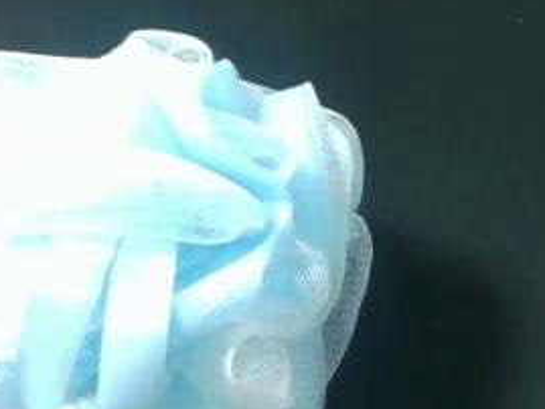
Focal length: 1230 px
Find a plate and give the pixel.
I'd need a view that shows the plate, and this one doesn't.

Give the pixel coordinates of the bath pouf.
(148, 258)

